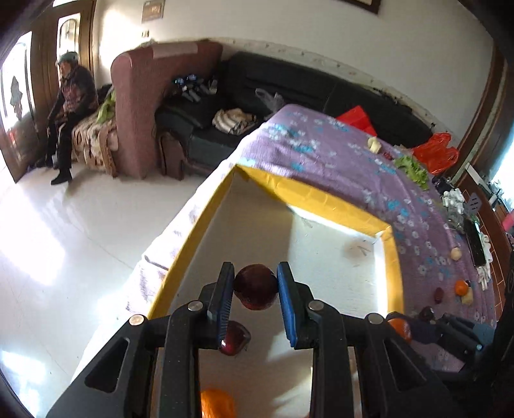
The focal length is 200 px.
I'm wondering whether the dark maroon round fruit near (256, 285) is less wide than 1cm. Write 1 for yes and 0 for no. 0
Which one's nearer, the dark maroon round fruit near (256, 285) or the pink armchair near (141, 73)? The dark maroon round fruit is closer to the camera.
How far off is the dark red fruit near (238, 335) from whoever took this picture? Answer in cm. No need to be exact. It's about 13cm away.
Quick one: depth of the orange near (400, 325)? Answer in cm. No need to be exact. That's 12cm.
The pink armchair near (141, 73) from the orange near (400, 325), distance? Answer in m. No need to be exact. Just about 1.24m.
